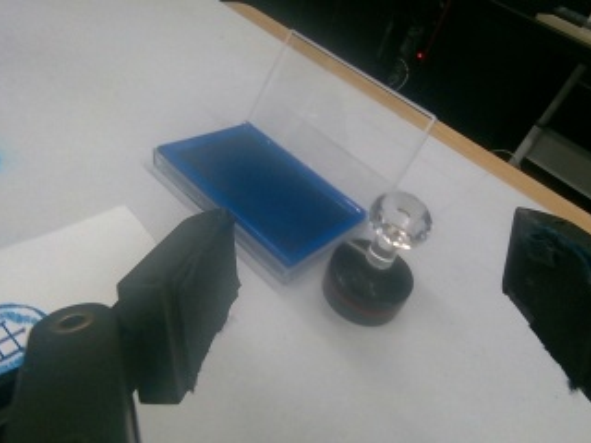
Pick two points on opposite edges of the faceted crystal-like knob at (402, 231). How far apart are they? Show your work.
True span ≈ 2.8 cm
Edge pixels: (374, 229), (427, 233)
Span in the image = √((427 - 374)² + (233 - 229)²) = 53 px
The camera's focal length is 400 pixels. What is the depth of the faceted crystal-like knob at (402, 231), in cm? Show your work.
Distance from the camera = focal length · true span / span in the image = 400 · 2.8 / 53 = 21.1 cm
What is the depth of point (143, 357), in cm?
6.6
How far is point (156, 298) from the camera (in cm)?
6.3
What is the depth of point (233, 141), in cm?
31.3
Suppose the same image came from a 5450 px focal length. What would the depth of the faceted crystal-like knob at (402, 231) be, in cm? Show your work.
Distance from the camera = focal length · true span / span in the image = 5450 · 2.8 / 53 = 287.9 cm
